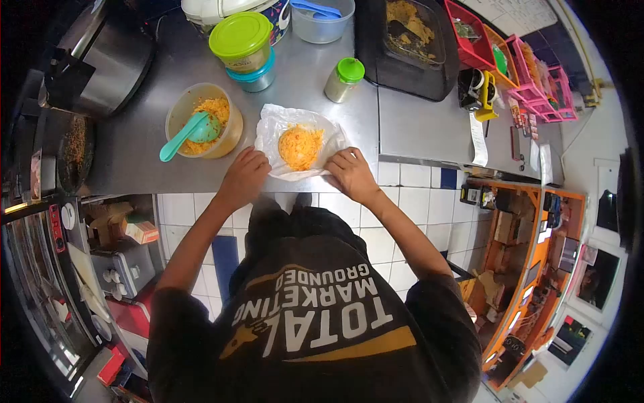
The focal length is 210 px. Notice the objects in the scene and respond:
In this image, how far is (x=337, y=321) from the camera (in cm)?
23.6

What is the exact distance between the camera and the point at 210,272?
49.10 inches

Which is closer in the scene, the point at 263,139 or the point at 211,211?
the point at 211,211

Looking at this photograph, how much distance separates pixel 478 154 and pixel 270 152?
2.233 feet

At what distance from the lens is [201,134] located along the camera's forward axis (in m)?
0.41

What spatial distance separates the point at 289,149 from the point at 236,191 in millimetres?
157

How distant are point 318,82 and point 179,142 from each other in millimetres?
438

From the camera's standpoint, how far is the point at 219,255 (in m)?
1.25

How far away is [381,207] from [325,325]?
0.29 meters

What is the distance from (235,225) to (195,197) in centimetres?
34.1

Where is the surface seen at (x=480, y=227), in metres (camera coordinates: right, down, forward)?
(1.411, 0.226, 1.361)

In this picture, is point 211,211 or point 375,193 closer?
point 211,211

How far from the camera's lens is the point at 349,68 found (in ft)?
1.16

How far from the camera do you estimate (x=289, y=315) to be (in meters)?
0.23

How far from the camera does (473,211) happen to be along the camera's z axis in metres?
1.44

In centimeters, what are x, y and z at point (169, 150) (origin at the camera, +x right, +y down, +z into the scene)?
(-29.2, -10.0, 32.5)

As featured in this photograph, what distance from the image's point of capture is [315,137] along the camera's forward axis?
0.50 metres

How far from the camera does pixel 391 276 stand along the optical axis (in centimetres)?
143.4

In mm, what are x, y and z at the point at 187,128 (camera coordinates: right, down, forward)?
(-276, -155, 357)

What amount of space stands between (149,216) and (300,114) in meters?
1.20
